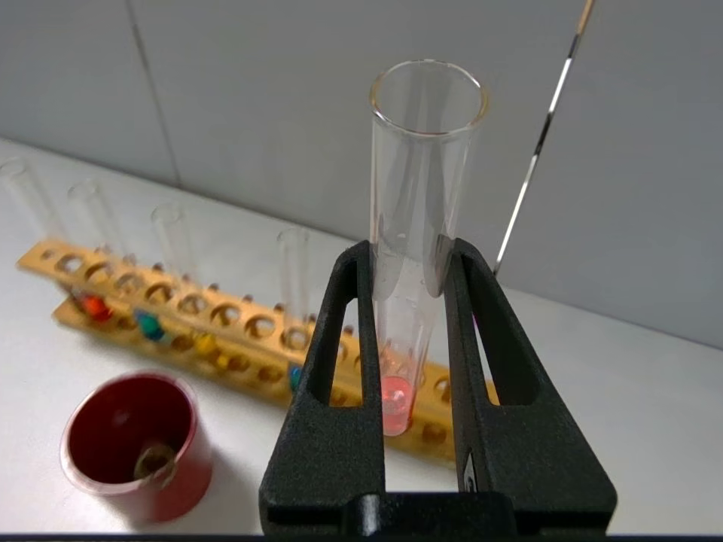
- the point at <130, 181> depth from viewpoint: 63.4 cm
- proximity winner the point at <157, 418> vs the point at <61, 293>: the point at <157, 418>
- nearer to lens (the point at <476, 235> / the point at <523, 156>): the point at <523, 156>
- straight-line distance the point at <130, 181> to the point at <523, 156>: 48.6 cm
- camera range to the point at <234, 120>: 52.0 cm
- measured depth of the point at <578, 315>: 50.9 cm
